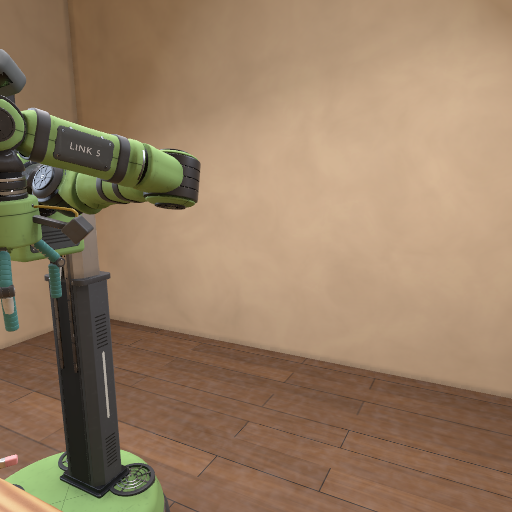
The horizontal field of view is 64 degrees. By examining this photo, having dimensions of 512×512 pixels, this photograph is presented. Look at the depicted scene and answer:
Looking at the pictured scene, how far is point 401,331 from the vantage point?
2.335 metres

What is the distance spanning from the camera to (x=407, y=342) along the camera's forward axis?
232.9 cm

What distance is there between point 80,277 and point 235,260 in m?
1.718

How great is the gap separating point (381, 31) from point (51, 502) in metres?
2.437

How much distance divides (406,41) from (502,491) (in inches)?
80.49

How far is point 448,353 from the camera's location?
2236mm

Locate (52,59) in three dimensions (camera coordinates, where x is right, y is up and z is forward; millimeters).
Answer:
(-1500, 1448, 3014)

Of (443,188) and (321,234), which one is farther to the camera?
(321,234)

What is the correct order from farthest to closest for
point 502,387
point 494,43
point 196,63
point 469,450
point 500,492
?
point 196,63, point 502,387, point 494,43, point 469,450, point 500,492

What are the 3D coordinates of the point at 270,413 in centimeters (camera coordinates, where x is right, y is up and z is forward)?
(7.1, -77.6, 201.6)

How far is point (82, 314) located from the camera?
1.096 m

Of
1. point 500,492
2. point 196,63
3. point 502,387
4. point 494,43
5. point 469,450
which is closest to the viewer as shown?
point 500,492

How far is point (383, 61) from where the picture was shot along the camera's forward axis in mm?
2147

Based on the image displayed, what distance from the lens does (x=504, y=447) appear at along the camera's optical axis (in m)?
1.742

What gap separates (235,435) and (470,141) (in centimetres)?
180.5

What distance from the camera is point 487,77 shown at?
1.949 metres

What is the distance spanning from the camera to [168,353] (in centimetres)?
273.5

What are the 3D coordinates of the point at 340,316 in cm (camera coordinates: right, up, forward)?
(51.5, -36.9, 249.1)

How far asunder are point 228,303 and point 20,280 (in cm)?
150.0

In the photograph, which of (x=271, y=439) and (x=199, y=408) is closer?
(x=271, y=439)

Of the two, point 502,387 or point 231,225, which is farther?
point 231,225

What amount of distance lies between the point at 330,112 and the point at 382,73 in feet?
1.078

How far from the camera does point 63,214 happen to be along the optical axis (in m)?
0.861
